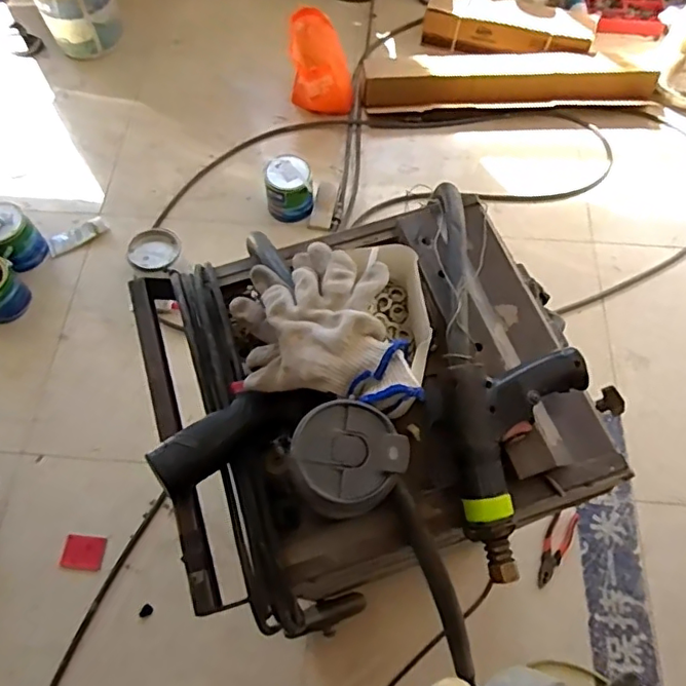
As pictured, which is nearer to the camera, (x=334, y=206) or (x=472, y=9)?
(x=334, y=206)

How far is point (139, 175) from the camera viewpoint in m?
2.02

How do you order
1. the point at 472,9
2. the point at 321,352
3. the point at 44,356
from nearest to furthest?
the point at 321,352 → the point at 44,356 → the point at 472,9

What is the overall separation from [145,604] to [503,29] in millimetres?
2198

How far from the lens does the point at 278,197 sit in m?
1.78

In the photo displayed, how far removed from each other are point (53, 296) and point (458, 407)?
1554mm

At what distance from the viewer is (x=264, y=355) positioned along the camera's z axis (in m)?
0.60

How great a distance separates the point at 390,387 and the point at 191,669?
1149 mm

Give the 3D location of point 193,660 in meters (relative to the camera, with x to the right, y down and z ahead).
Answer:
(-0.343, 0.726, 1.327)

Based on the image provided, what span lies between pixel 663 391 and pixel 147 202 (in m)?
1.71

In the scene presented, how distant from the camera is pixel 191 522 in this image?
1.856ft

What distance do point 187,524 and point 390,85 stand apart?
1912 mm

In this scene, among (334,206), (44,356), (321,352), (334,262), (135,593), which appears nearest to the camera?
(321,352)

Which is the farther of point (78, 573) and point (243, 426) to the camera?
point (78, 573)

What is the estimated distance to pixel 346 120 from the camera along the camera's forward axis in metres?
2.12

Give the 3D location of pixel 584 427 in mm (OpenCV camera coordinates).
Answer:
(262, 91, 638)

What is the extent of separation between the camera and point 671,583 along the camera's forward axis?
1534 millimetres

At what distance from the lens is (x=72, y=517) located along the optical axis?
1470 millimetres

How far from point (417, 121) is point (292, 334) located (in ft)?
5.72

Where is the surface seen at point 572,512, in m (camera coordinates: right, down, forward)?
(0.579, 0.428, 1.491)

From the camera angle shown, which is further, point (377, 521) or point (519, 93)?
point (519, 93)

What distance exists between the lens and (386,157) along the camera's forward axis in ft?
6.71

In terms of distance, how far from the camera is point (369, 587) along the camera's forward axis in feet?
4.66
